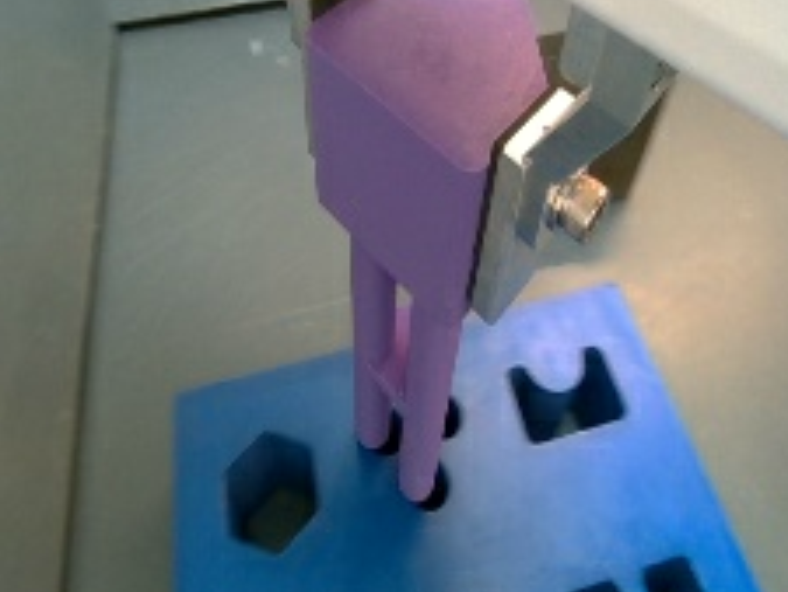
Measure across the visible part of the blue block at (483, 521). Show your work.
Physical span ~ 23.2 cm
Opposite edges: (176, 521), (723, 521)
Span in the image = 723 - 176 = 547 px
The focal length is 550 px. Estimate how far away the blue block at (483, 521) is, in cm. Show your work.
Distance from the camera = focal length * physical span / span in the image = 550 * 23.2 / 547 = 23.3 cm
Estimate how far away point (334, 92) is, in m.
0.14
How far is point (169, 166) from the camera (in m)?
0.40
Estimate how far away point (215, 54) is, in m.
0.46
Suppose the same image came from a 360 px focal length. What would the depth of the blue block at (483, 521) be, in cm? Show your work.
Distance from the camera = focal length * physical span / span in the image = 360 * 23.2 / 547 = 15.3 cm
